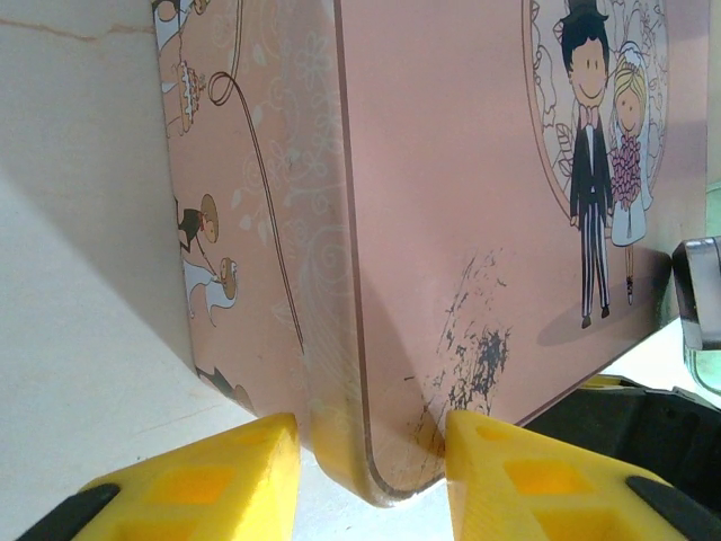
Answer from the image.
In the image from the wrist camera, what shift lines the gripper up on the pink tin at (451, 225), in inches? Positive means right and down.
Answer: [0.7, -1.6]
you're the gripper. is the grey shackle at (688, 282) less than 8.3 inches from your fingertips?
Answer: Yep
